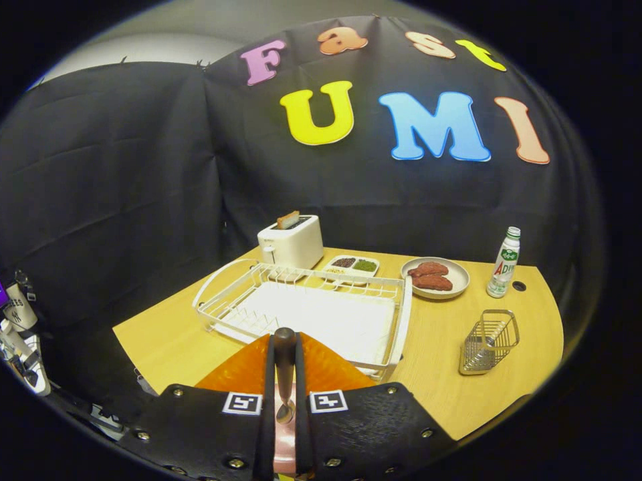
Measure the wooden table at (166, 341) to the round dish at (461, 280), straight line. -> ~79.0 cm
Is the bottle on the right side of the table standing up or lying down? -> The bottle is standing upright.
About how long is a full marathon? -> About 42 kilometres
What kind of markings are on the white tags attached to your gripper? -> The tags have black, blocky square markings on them.
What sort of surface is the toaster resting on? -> It is resting on a light wood-coloured table.
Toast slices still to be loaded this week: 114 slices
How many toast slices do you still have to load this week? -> I still have 114 slices to load this week.
Which object has the greater depth, the round dish at (461, 280) or the wooden table at (166, 341)? -> the round dish
